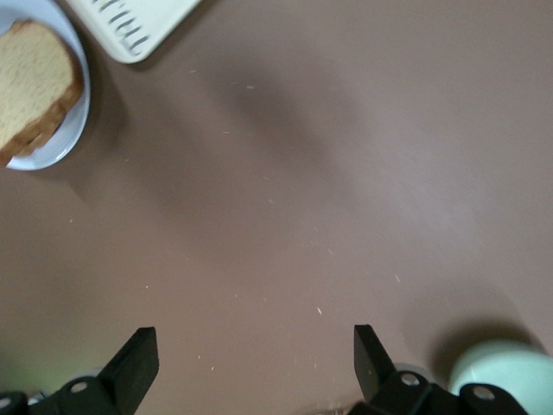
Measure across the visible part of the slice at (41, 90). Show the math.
Real size ≈ 13.6 cm
Endpoints: (41, 23), (41, 145)
Size in the image = 145 − 23 = 122 px
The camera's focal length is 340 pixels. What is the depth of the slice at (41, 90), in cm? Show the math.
Depth = focal length × real size / size in the image = 340 × 13.6 / 122 = 37.9 cm
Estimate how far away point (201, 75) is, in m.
0.388
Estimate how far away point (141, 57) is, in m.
0.389
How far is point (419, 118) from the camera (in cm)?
35.6
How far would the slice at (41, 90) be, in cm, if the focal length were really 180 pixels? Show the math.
Depth = focal length × real size / size in the image = 180 × 13.6 / 122 = 20.1 cm
